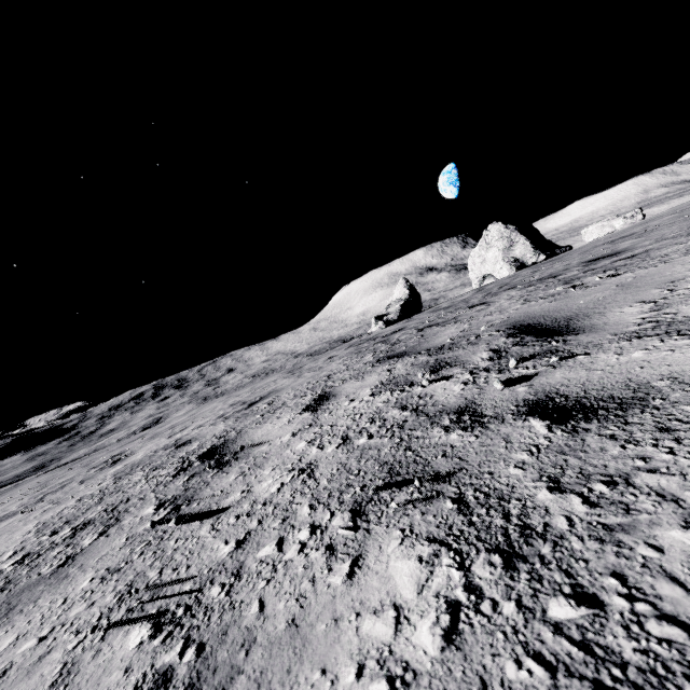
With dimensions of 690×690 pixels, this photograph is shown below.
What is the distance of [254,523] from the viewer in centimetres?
143

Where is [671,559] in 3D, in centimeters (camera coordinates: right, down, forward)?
(58, 38, 61)

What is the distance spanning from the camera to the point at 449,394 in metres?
1.94

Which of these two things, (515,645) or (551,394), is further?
(551,394)

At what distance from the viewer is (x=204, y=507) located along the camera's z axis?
1871 millimetres

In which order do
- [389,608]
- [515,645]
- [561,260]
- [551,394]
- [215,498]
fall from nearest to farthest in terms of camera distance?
[515,645], [389,608], [551,394], [215,498], [561,260]

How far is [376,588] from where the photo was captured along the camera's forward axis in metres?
0.83

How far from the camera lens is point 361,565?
36.6 inches

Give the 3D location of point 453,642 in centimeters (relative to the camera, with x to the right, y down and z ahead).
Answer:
(20, 55, 64)

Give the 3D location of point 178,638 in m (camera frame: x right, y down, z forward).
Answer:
(-0.46, 0.82, 0.96)

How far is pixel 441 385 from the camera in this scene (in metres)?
2.15

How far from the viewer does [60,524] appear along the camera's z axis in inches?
108

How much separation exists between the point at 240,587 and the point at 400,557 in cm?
53

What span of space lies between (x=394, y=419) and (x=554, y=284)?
3.87 m

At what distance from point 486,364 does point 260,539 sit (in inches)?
63.2

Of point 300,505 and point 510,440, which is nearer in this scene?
point 510,440

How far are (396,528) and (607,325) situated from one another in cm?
172

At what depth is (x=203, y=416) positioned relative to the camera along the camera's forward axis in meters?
7.36

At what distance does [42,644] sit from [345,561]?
1.18 m

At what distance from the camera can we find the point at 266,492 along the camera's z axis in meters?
1.70

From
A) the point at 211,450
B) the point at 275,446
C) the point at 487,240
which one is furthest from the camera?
the point at 487,240

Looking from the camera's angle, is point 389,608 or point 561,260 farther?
point 561,260

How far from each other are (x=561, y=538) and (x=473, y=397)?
102 centimetres
